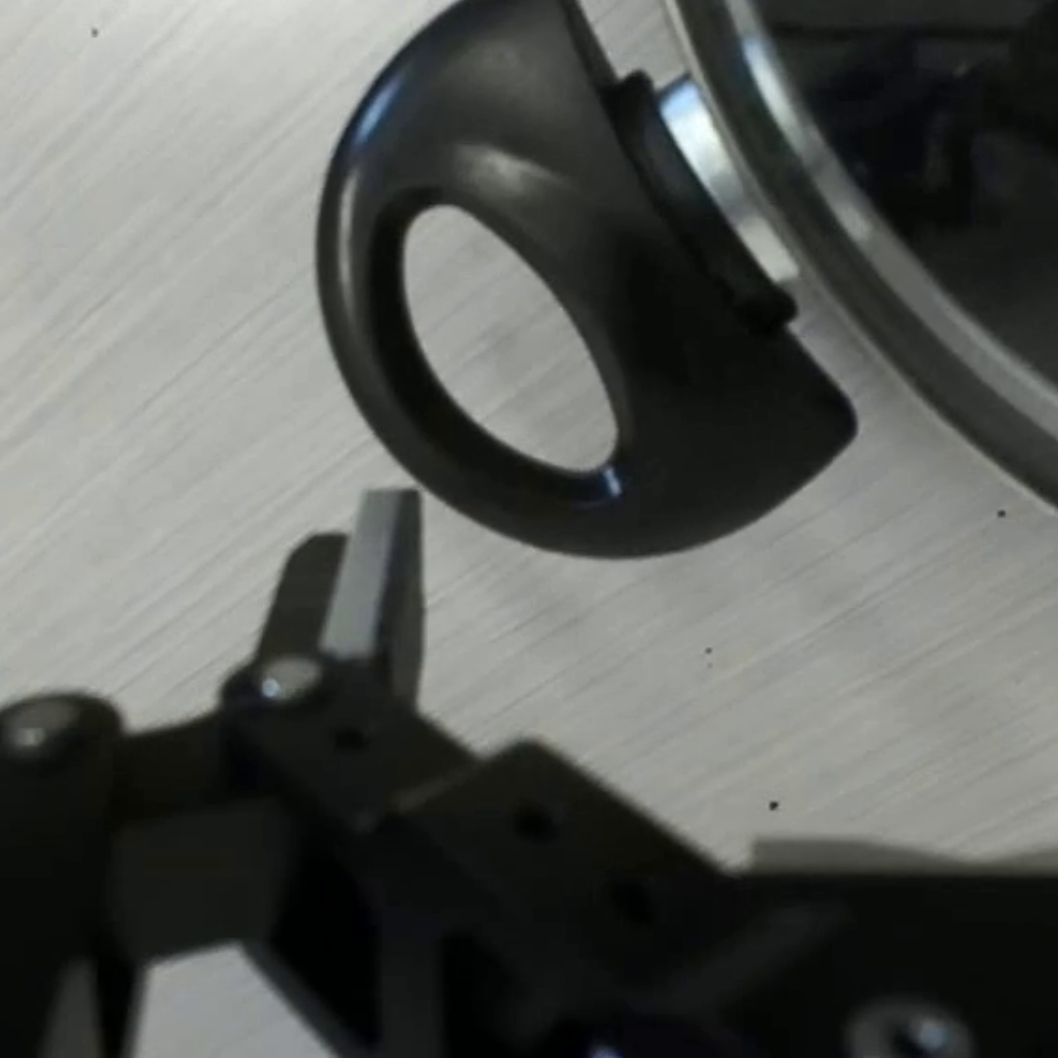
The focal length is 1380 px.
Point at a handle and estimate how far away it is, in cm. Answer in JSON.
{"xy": [693, 366], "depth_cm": 18.2}
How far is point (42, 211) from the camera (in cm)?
31.9
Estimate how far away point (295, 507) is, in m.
0.335
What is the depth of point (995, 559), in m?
0.305
